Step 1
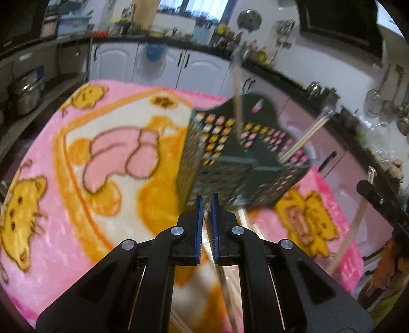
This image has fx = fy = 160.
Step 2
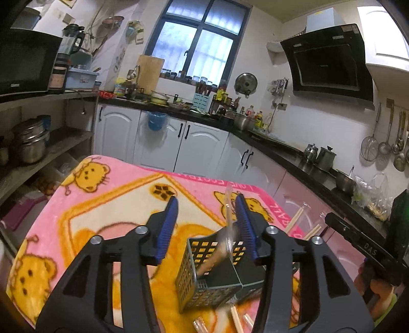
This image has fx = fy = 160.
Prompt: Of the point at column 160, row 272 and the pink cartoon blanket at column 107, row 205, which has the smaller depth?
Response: the point at column 160, row 272

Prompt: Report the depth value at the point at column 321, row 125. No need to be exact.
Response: 1.03 m

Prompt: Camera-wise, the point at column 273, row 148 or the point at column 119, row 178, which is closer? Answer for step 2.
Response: the point at column 119, row 178

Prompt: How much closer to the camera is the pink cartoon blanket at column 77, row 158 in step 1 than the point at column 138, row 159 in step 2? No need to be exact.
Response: 1.19 m

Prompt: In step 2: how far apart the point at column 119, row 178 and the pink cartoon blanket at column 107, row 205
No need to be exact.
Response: 0.14 m

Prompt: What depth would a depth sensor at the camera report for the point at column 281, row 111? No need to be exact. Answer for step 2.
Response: 1.56 m

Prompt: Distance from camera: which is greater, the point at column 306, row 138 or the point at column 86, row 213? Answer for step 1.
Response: the point at column 306, row 138

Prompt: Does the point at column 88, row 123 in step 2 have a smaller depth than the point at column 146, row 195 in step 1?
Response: no

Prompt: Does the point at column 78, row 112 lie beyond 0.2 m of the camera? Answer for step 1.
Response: yes

